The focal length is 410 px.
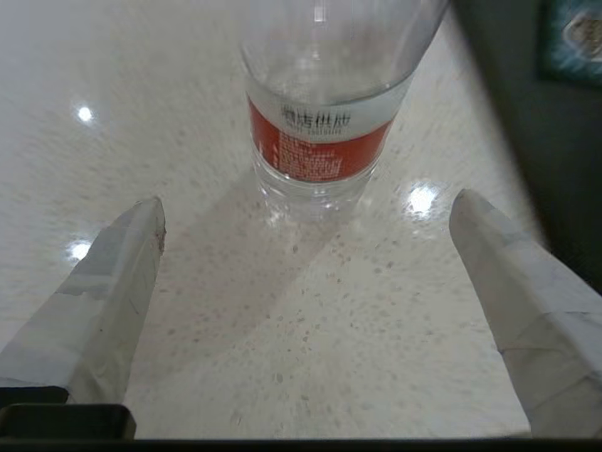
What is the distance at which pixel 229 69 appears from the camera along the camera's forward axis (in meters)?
0.28

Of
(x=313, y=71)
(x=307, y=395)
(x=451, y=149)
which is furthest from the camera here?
(x=451, y=149)

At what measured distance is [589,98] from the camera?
0.27 meters

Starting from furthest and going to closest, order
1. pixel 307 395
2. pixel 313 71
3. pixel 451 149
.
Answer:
pixel 451 149 > pixel 307 395 > pixel 313 71

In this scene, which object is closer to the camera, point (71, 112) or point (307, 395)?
point (307, 395)

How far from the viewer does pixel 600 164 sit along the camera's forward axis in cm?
25.9

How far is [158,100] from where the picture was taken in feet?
0.89

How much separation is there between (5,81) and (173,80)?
4.86 inches

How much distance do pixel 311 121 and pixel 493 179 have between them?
0.514 ft

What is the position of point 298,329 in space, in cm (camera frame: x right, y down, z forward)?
(-0.2, 5.7, 22.3)

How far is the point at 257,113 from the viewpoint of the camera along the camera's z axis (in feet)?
0.53

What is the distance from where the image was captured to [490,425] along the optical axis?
0.688 ft

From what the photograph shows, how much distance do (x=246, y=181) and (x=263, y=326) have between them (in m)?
0.09

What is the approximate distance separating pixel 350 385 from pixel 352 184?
0.10 m

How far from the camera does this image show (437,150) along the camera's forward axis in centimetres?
26.4

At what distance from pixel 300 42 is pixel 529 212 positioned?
0.19 meters

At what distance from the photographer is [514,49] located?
0.29m

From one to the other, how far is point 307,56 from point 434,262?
15.1 cm

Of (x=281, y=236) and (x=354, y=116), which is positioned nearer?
(x=354, y=116)

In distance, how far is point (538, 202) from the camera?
9.70 inches

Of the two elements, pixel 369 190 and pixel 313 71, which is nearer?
pixel 313 71

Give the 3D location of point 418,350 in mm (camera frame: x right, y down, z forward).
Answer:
(62, 67, 221)

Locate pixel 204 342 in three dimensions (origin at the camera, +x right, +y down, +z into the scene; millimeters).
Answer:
(-53, 64, 219)
